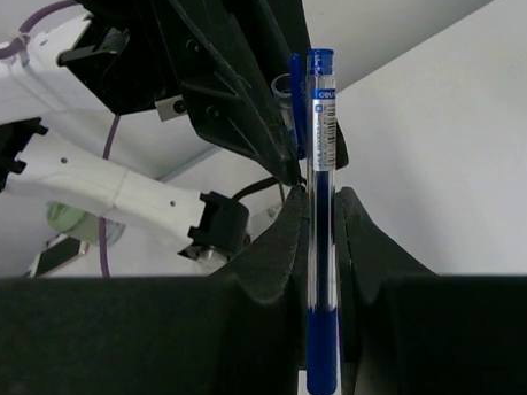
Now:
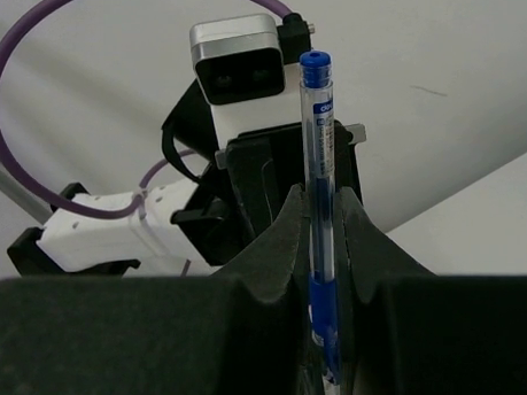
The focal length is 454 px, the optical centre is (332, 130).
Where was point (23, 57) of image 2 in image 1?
out of view
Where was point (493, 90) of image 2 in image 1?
out of view
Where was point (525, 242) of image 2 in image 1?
[474, 99]
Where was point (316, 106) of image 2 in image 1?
moved
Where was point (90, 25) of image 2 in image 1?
out of view
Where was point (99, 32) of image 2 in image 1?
out of view
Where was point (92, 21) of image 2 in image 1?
out of view
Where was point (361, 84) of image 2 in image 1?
out of view
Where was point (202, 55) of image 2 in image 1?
moved
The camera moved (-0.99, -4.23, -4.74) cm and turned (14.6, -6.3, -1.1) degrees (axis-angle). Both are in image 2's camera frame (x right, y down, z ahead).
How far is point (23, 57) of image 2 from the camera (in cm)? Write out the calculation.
Match in image 1: out of view, so can't triangulate
Depth by eye ≈ 71.3 cm
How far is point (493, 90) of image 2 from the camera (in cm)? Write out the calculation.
Match in image 1: out of view, so can't triangulate
Depth by eye ≈ 84.7 cm
